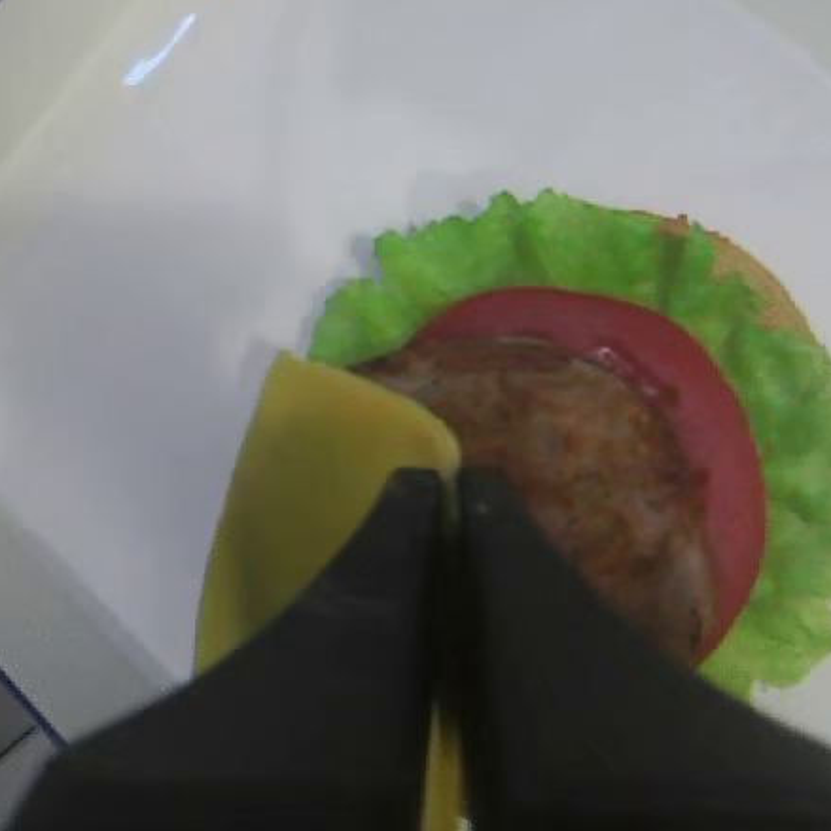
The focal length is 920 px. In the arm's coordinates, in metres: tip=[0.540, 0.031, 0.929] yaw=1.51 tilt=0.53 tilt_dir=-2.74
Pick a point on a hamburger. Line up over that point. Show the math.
Hamburger: at (601, 432)
Going straight down, the gripper lands at: (543, 495)
Offset right in the picture ≈ 0.016 m
Offset up in the picture ≈ 0.014 m
Picture right, in the arm's axes = (cos(yaw), sin(yaw)) = (cos(1.51), sin(1.51)) = (0.061, 0.998)
Picture up, in the arm's axes = (-sin(yaw), cos(yaw)) = (-0.998, 0.061)
Move = offset right × picture right + offset up × picture up = 0.016 × (0.061, 0.998) + 0.014 × (-0.998, 0.061) = (-0.013, 0.017) m
Goal = tip + move = (0.540, 0.031) + (-0.013, 0.017) = (0.527, 0.048) m
Distance to move = √((-0.013)² + 0.017²) = 0.021 m
Lined up before moving (within 0.02 m)? 0.021 ≥ 0.02, so no
